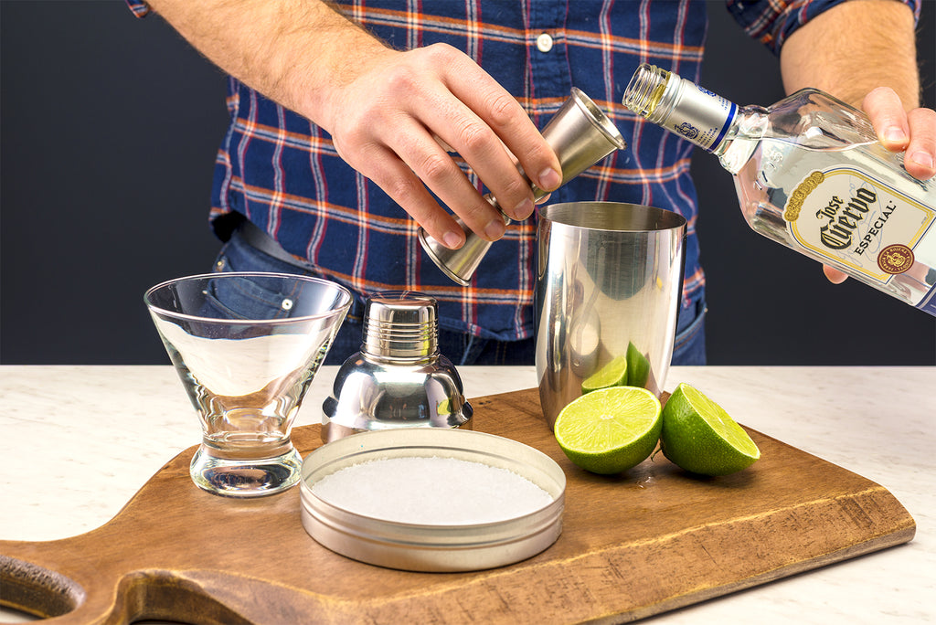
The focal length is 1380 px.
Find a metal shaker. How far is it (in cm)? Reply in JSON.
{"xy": [606, 296], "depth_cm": 74.8}
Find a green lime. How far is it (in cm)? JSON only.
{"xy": [610, 429], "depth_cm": 70.7}
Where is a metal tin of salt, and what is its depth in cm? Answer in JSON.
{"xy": [434, 531], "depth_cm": 60.0}
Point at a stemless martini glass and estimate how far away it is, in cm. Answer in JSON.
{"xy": [247, 367], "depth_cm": 66.2}
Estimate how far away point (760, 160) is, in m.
0.735
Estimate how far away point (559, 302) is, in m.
0.763
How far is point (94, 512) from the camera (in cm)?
68.1
